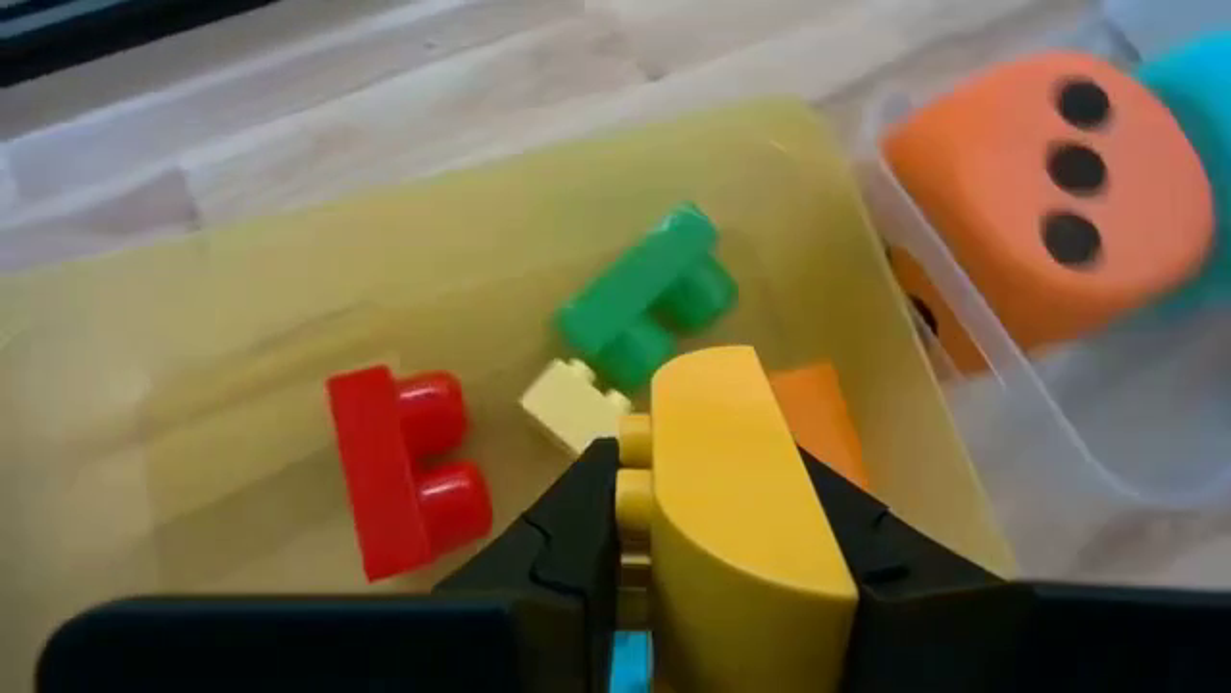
### Please estimate the real-world length of the green block at (664, 291), taking its longest visible dimension.
5.8 centimeters.

### From this vantage point, how far off is the orange block at (804, 385)?
20.2 centimeters.

### Give an estimate of the distance between the red two-stud block at (420, 509) and the green block at (664, 291).
10.4 centimeters.

